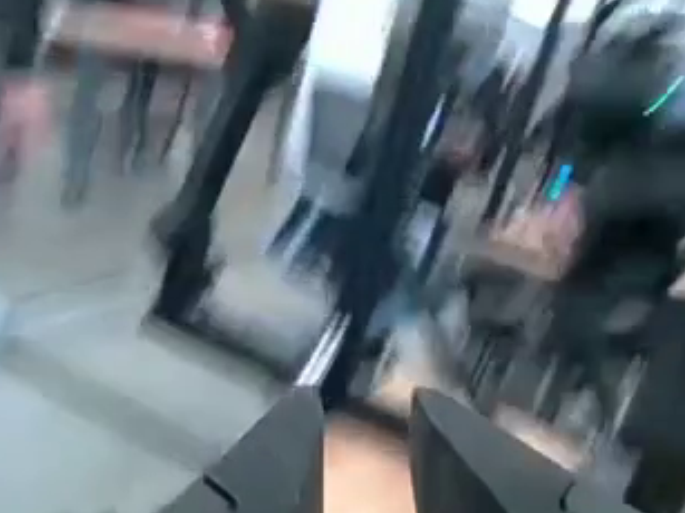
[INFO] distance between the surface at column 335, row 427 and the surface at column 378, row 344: 111 mm
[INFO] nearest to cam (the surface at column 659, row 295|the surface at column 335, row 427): the surface at column 659, row 295
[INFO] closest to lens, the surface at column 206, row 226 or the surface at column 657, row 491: the surface at column 657, row 491
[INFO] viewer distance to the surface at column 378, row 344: 856 mm
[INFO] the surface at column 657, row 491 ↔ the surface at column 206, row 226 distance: 581 mm
